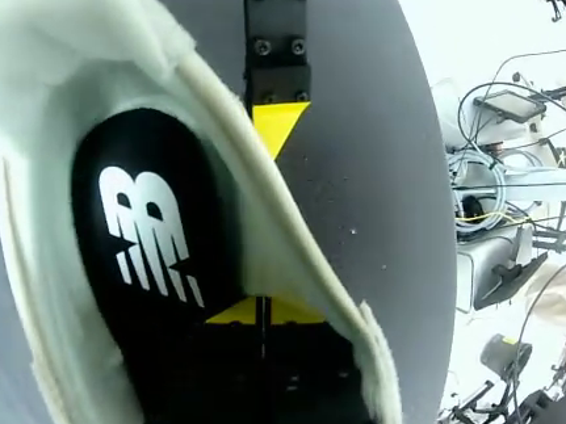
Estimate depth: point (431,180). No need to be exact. 16 centimeters
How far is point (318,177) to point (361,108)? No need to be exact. 5 centimeters
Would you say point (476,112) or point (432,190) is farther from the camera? Point (476,112)
